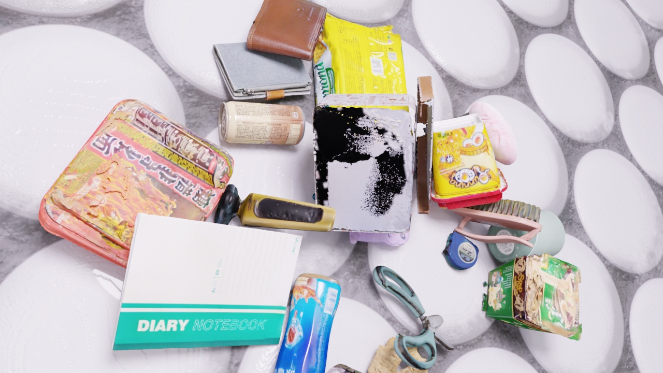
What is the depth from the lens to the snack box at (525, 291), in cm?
76.4
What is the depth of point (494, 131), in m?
0.808
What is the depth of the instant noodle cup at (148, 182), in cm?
57.9
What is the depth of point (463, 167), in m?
0.695
